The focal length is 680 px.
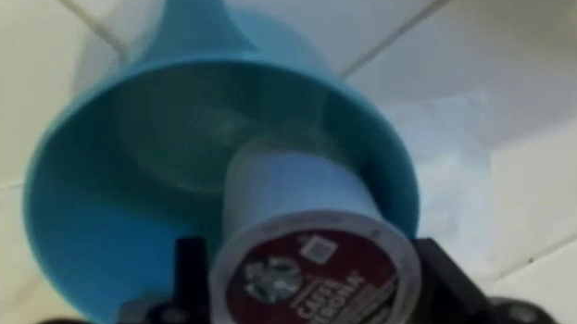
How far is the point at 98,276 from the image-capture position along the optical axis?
199 millimetres

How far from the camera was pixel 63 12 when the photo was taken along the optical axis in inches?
7.76

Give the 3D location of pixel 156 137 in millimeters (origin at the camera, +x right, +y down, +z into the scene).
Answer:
(-43, -8, 216)

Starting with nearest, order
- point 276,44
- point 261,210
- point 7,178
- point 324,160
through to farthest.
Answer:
point 261,210 < point 324,160 < point 276,44 < point 7,178

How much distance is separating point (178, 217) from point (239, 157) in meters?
0.047

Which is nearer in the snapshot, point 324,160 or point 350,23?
point 324,160

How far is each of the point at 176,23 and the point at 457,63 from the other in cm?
8.6

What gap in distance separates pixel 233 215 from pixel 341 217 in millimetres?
26

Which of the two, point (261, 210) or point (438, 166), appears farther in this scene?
point (438, 166)

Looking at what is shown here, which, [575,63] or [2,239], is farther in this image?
[2,239]

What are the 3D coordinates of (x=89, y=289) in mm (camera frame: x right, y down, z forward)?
(-59, 38, 195)

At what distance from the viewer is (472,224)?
0.846ft

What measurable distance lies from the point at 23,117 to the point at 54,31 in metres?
0.034

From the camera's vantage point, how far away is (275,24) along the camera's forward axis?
205 mm

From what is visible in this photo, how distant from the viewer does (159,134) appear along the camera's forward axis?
216 millimetres

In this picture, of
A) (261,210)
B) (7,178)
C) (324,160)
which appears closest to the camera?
(261,210)

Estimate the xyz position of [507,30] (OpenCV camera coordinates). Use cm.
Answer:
(6.3, -3.8, 21.4)

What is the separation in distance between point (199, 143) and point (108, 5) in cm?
5.2

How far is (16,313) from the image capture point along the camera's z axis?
26.8 centimetres

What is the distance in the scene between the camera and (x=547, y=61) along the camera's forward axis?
0.221 meters

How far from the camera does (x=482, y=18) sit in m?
0.211

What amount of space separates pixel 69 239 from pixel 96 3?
7.0cm

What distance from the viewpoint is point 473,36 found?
0.214m
